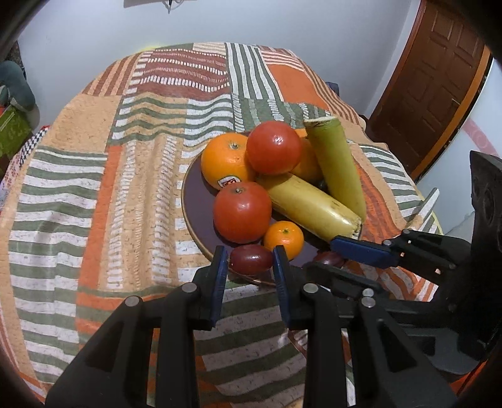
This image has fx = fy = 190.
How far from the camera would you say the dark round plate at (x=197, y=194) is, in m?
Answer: It's about 0.178 m away.
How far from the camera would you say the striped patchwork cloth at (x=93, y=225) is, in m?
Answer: It's about 0.151 m away.
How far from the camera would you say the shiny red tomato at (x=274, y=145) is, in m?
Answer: It's about 0.142 m away.
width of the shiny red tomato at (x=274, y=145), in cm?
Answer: Just about 4.5 cm.
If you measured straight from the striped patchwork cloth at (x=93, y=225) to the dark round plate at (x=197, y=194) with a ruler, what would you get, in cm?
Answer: I'd say 12.2 cm.
